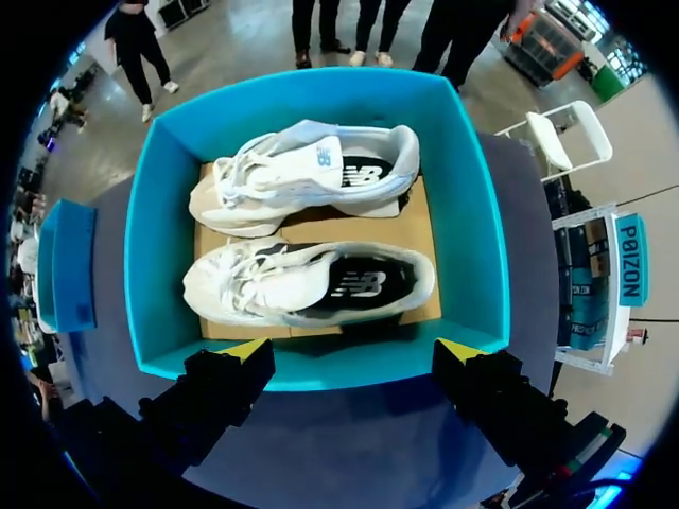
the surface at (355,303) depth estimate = 24.0 centimetres
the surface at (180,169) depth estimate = 22.8 centimetres
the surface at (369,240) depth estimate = 29.6 centimetres
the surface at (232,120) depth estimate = 21.0 centimetres
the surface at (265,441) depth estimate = 25.9 centimetres
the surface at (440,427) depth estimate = 28.3 centimetres
